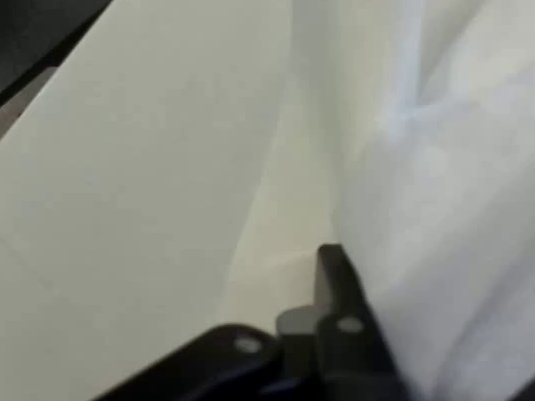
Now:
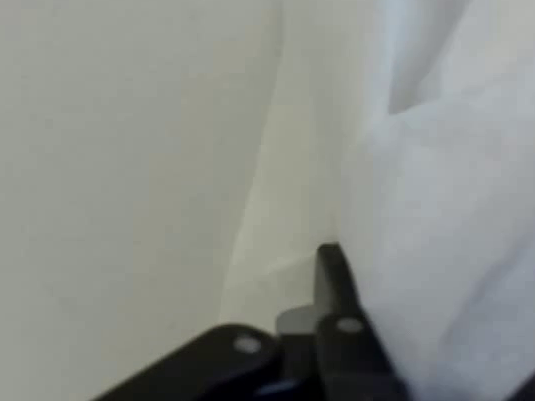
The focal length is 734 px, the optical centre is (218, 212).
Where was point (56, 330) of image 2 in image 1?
out of view
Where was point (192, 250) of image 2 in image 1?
out of view
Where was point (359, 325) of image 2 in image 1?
on the gripper
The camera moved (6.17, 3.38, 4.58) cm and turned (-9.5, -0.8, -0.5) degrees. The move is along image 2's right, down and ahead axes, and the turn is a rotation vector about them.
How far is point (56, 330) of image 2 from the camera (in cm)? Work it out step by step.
In image 1: out of view, so can't triangulate
Depth by eye: about 21.2 cm
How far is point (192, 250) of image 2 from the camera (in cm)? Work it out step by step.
In image 1: out of view, so can't triangulate
Depth by eye: about 19.1 cm
